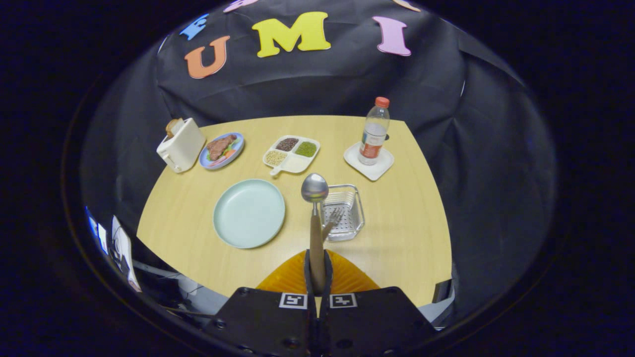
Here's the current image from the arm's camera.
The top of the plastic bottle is 22.8 cm above the work surface.
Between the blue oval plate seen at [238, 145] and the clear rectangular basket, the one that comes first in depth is the clear rectangular basket.
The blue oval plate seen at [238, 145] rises 3.5 cm from the work surface.
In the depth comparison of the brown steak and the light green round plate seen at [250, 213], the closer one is the light green round plate.
